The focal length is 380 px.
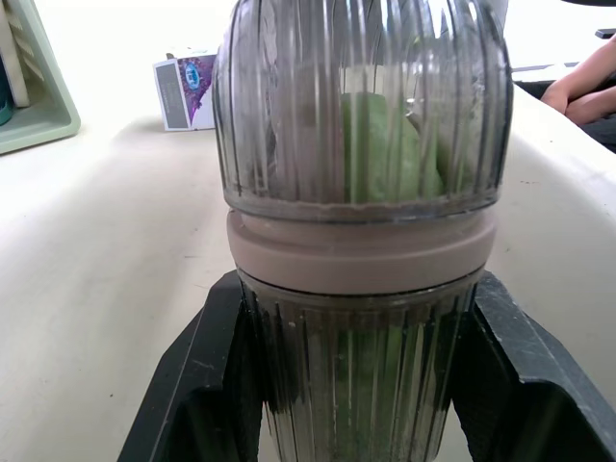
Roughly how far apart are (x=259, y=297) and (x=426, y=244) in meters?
0.028

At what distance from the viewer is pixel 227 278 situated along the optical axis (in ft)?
0.253

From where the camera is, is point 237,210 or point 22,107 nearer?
point 237,210

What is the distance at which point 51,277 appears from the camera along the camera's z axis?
0.180 metres

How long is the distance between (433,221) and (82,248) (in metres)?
0.199

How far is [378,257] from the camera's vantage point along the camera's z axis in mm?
53

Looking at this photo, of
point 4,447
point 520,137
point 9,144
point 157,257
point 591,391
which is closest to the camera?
point 591,391

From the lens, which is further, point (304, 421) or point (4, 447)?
point (4, 447)

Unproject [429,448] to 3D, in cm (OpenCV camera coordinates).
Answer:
(2.5, 4.4, 7.8)

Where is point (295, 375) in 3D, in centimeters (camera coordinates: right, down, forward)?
(-0.3, 2.4, 6.6)

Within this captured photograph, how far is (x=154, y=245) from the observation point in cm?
19.2

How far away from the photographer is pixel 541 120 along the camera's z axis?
0.284m

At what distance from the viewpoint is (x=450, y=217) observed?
55 millimetres

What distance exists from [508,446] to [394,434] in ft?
0.063

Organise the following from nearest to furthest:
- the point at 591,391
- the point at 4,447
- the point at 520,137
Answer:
the point at 591,391 < the point at 4,447 < the point at 520,137

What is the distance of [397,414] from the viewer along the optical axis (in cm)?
6.7

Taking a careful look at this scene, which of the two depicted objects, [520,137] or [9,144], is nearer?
[520,137]

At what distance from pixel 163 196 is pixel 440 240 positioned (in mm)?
210

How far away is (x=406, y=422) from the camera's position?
0.069m

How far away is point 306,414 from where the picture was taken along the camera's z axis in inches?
2.73

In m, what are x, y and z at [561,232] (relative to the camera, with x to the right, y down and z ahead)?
(0.117, -0.002, 0.175)

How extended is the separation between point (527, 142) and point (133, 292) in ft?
0.837

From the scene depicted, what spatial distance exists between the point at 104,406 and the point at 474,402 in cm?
11.5
